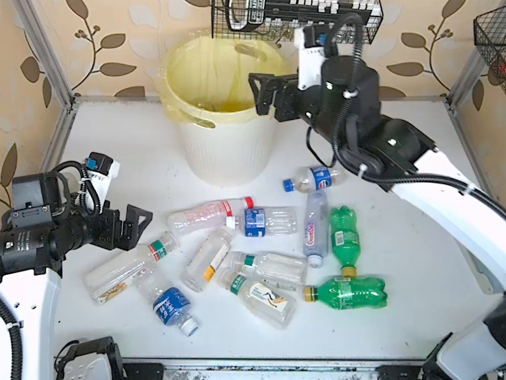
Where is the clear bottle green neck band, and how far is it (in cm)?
(283, 273), 87.7 cm
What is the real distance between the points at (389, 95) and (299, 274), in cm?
65.0
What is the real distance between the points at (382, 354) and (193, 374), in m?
0.368
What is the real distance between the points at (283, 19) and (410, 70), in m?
0.513
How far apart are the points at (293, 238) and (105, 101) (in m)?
0.689
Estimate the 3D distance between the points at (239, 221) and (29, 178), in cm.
49.5
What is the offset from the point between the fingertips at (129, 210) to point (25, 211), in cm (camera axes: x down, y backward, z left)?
-3.3, 20.2, 8.5
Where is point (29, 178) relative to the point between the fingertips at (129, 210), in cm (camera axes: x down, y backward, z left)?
-7.8, 19.9, 8.1
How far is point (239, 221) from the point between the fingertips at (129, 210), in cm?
27.9
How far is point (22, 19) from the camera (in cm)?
101.6
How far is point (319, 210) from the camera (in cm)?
97.7
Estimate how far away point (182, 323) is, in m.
0.790
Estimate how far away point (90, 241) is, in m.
0.627
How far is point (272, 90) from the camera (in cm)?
61.2
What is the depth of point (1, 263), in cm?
47.2
